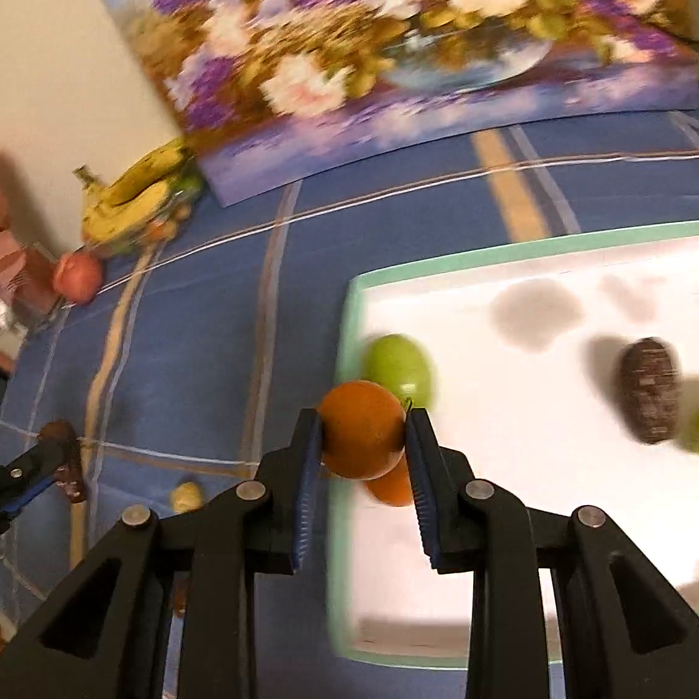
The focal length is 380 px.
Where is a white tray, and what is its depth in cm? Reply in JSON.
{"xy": [526, 329], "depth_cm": 21.6}
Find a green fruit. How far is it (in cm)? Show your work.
Location: (396, 362)
Endpoints: (369, 346), (433, 389)
Span in pixels = √((433 − 369)² + (389 − 346)²) = 77 px
Physical span ≈ 4.3 cm
Depth = focal length × physical span / span in pixels = 380 × 4.3 / 77 = 21.2 cm
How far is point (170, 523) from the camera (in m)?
0.07
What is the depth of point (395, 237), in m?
0.29
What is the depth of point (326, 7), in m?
0.25
